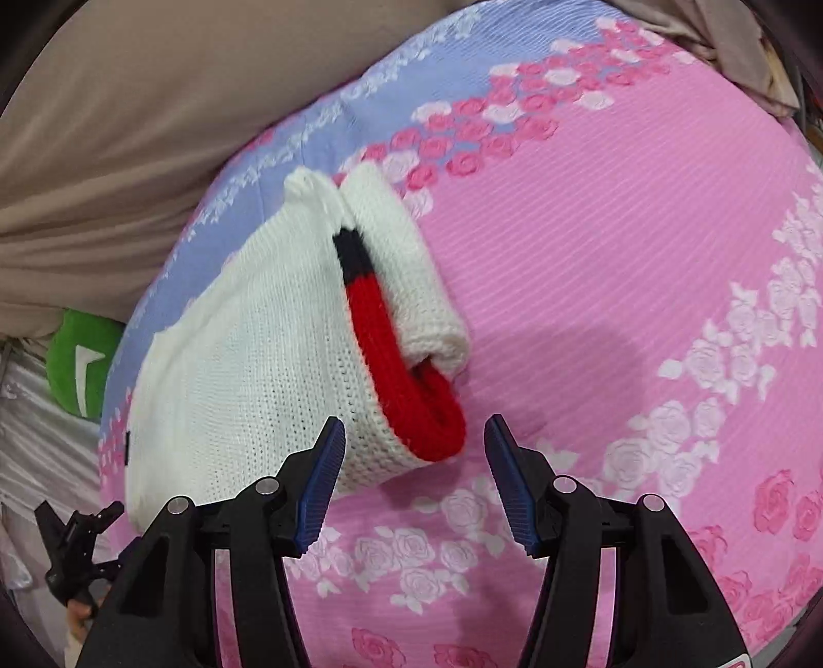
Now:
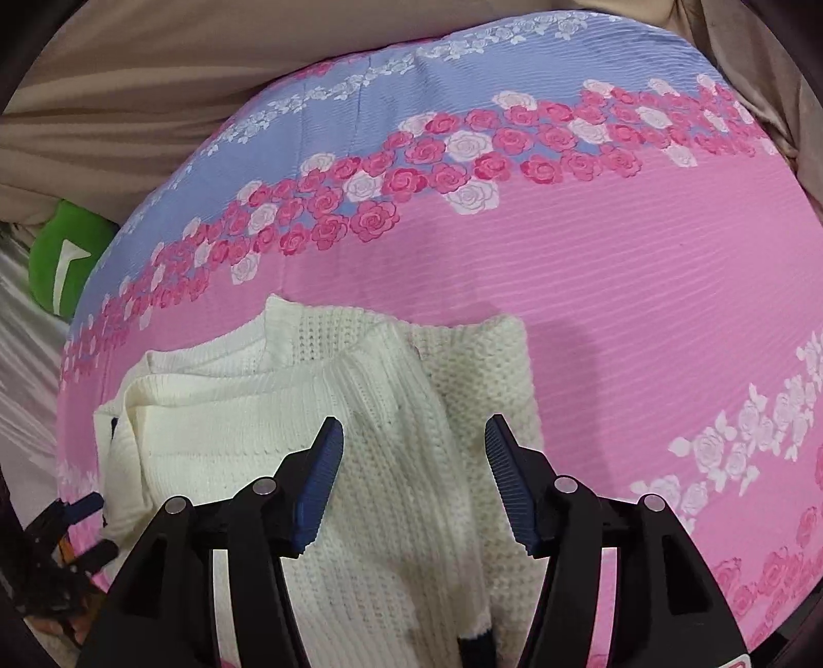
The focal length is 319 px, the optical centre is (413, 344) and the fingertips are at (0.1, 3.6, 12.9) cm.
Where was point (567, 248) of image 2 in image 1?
[502, 223]
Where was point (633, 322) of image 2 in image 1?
[584, 264]
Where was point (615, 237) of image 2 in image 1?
[546, 196]
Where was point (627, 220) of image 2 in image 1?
[553, 177]
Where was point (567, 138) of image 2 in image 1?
[483, 127]
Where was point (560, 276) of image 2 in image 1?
[501, 248]
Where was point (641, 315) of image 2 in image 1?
[590, 254]
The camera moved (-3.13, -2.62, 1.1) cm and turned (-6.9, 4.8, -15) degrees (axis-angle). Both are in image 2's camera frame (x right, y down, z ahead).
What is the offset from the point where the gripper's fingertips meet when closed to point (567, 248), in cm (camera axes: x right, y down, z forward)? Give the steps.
Match in image 1: (502, 223)
Lens distortion: too large to triangulate
Depth ≈ 17.2 cm
Right of the camera ≈ 9.4 cm
Down from the camera ≈ -5.9 cm
From the fingertips = (right, down, depth) − fingertips = (9.4, -5.9, 17.2) − (0.1, 3.6, 12.9) = (9.3, -9.5, 4.3) cm
Would closing now pinch that exact spot? no
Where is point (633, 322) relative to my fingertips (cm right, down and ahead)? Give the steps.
Match in image 1: (584, 264)
Lens distortion: too large to triangulate
Depth ≈ 14.6 cm
Right of the camera ≈ 12.2 cm
Down from the camera ≈ -1.2 cm
From the fingertips = (right, down, depth) − fingertips = (12.2, -1.2, 14.6) − (0.1, 3.6, 12.9) = (12.1, -4.8, 1.7) cm
Would closing now pinch that exact spot? no
